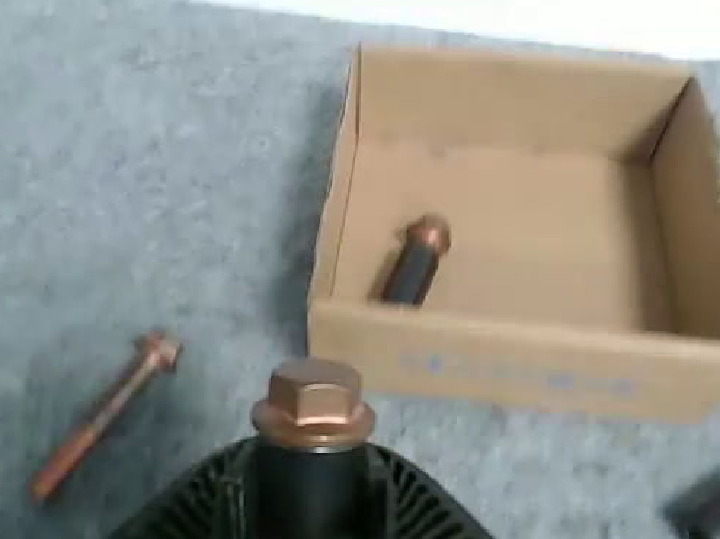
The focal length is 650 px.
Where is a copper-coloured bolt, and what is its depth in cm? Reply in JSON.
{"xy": [156, 356], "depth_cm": 25.6}
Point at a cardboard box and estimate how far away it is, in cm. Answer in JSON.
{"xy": [592, 291], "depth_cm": 28.7}
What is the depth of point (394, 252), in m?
0.30
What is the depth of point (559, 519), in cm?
23.3
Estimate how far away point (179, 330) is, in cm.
27.6
